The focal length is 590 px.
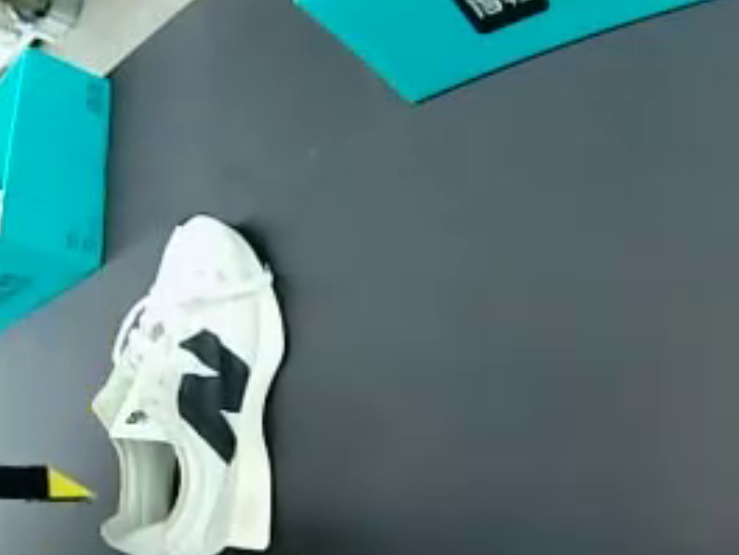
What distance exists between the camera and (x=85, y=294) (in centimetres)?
65.0

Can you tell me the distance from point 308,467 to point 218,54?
17.97 inches

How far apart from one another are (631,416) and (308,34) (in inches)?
17.10

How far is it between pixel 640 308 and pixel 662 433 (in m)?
0.072

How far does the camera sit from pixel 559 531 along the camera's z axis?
12.32 inches

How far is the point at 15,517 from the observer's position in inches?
25.39

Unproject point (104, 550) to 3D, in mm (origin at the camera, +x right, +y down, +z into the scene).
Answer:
(-272, 287, 521)

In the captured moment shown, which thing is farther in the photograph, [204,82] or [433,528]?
[204,82]

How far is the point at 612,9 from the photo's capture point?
1.156 feet

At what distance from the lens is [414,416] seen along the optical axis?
38.6 cm

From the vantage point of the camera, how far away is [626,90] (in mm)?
359

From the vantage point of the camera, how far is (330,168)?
480 mm

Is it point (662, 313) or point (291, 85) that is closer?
point (662, 313)

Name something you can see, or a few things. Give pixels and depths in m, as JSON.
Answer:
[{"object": "shoe", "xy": [193, 397], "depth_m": 0.400}]

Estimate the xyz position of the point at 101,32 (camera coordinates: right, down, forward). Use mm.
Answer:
(-1296, -1357, 2674)

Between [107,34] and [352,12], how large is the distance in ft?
9.248

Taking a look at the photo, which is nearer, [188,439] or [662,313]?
[662,313]

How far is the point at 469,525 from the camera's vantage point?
34.3cm
